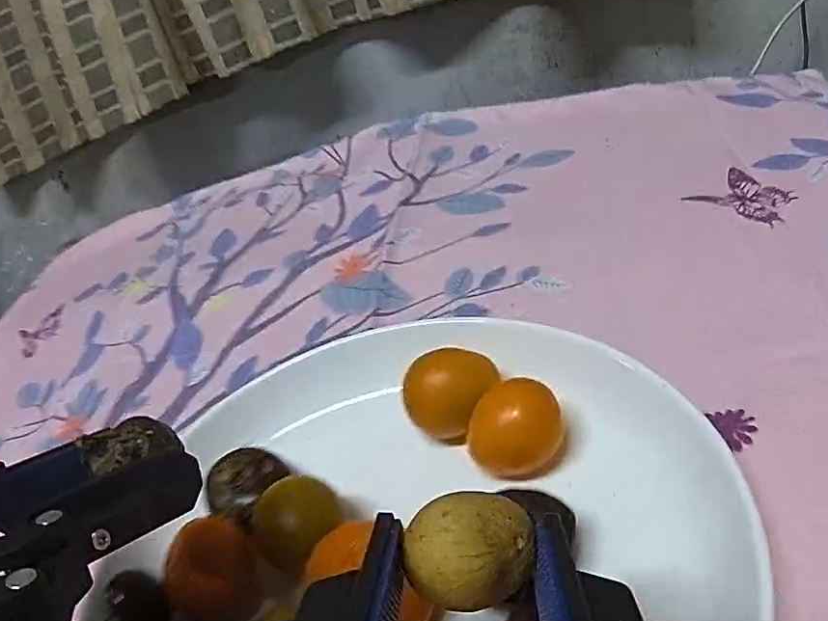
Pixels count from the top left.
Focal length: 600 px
1. Which item is narrower across in real life, the yellow-green fruit at (467, 553) or the orange fruit at (446, 380)?
Options: the orange fruit | the yellow-green fruit
the yellow-green fruit
2. Imagine someone sliding the orange fruit at (446, 380) over to the white plate at (666, 510). Right or left, in the image?
Options: right | left
right
3. quick one: does the yellow-green fruit at (467, 553) move right or left to get to the white plate at (666, 510)?
Options: left | right
right
4. To reach the orange fruit at (446, 380), which vertical direction in the picture must the yellow-green fruit at (467, 553) travel?
Options: down | up
up
5. The yellow-green fruit at (467, 553) is fixed. To meet it, should the white plate at (666, 510) go farther from the camera or closer to the camera? Reply with one of those two words.
Options: farther | closer
closer
